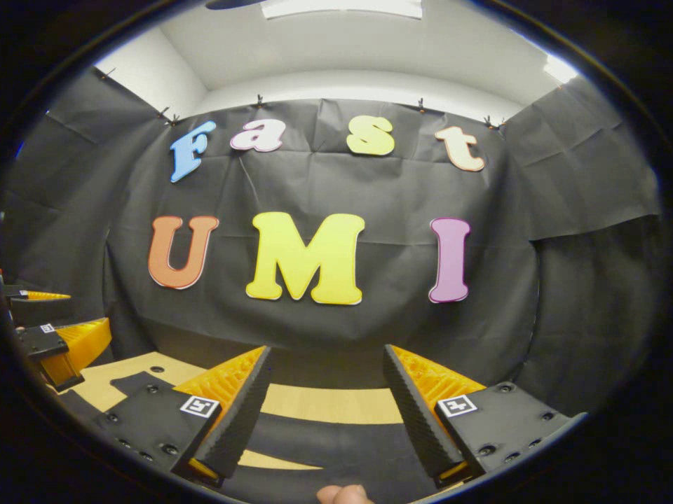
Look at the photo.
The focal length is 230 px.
Q1. Range to the point at (309, 215)?
A1. 93.3 cm.

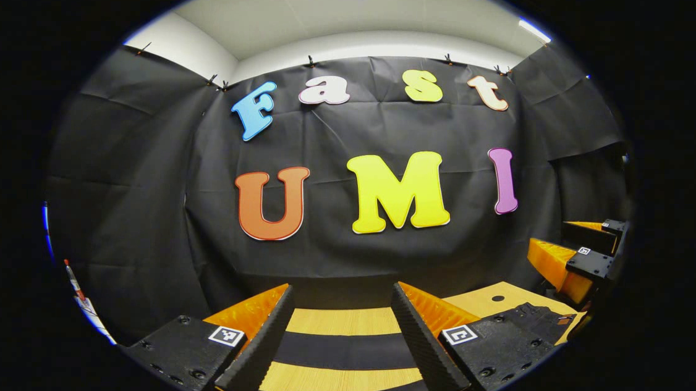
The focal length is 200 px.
Q2. Range to the light wooden table @ (342, 321)?
A2. 47.8 cm.

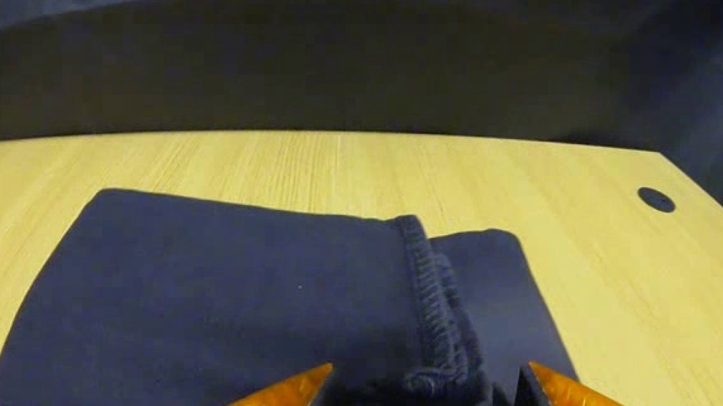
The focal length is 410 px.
Q3. Range to the point at (281, 42)?
A3. 35.1 cm.

